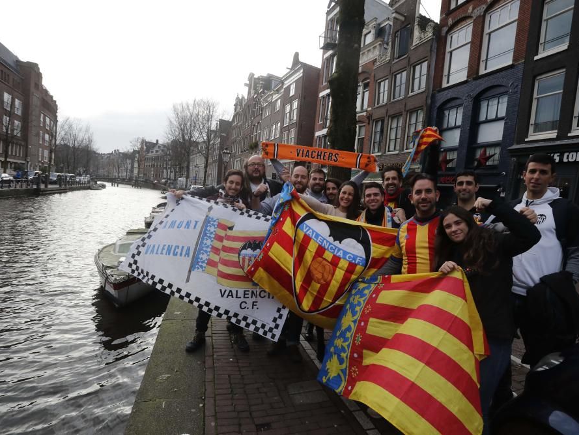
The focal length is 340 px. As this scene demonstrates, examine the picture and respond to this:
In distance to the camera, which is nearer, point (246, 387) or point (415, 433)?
point (415, 433)

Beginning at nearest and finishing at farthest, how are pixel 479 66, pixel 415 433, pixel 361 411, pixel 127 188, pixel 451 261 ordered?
pixel 415 433 < pixel 451 261 < pixel 361 411 < pixel 479 66 < pixel 127 188

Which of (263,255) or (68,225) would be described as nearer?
(263,255)

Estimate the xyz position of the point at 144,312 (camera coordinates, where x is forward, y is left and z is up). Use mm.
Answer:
(8389, 3520, -2290)

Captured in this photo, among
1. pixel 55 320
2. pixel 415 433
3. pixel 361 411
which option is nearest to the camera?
pixel 415 433

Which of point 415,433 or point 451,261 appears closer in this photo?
point 415,433

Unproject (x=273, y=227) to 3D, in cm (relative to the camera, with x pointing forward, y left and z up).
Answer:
(390, 18, -12)

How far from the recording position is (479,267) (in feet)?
8.51

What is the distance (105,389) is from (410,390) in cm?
467

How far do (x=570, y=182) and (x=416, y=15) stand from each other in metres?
13.7

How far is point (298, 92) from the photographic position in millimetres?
37930

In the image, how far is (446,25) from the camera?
18304mm

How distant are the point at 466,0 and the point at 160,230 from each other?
1952 centimetres

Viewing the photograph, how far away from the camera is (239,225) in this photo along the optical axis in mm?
4476

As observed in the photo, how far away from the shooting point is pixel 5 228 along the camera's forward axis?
15872 millimetres

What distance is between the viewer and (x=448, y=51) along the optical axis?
18396 mm

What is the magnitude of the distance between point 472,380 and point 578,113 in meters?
14.3

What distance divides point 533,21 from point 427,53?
6.00 metres

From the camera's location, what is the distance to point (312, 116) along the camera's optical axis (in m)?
37.4

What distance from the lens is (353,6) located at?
24.5 feet

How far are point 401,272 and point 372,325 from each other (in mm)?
543

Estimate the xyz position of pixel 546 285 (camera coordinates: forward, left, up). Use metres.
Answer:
(2.86, -2.16, -0.57)

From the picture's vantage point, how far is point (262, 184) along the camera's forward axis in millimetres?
5016
